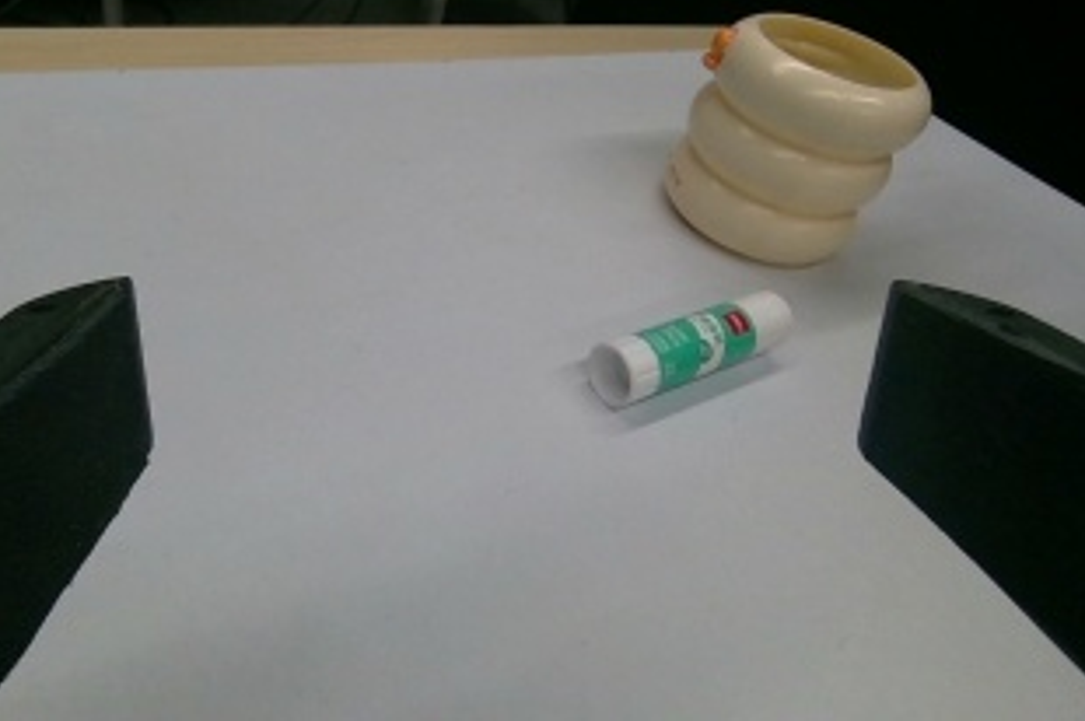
I'm about to grab the glue stick. How wide is it (centimetres)?

2.4 centimeters.

How far away does the glue stick sit from the point where this was shot (centimetres)?

28.7 centimeters.

